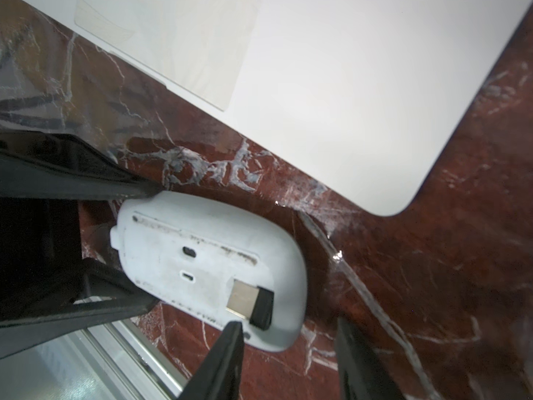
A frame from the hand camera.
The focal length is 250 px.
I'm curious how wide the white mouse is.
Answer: 5.3 centimetres
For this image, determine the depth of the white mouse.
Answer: 10.7 centimetres
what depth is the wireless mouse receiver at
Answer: 10.0 centimetres
